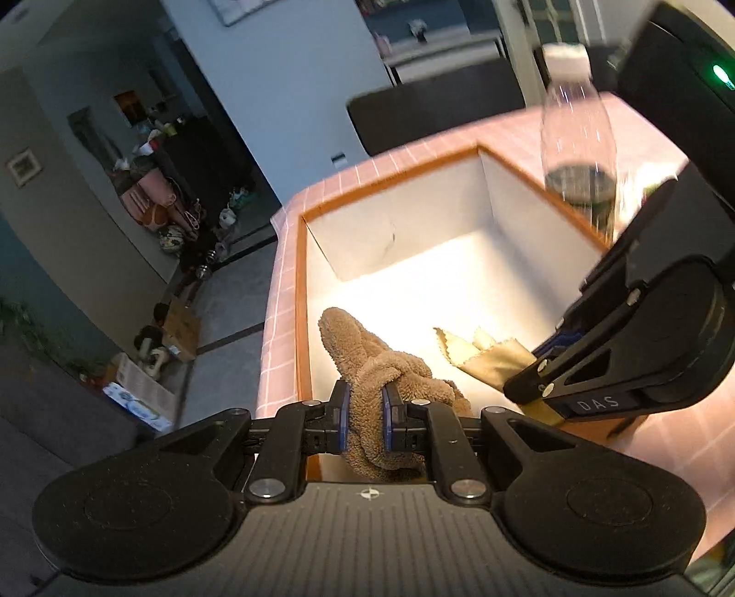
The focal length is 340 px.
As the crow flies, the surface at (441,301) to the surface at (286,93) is 1.78 meters.
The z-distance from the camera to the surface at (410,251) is 0.41 meters.
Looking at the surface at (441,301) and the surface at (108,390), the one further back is the surface at (108,390).
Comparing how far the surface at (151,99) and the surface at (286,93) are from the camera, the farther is the surface at (151,99).
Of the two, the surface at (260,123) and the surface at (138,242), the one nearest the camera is the surface at (260,123).
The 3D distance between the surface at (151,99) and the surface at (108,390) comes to 3.04 meters.
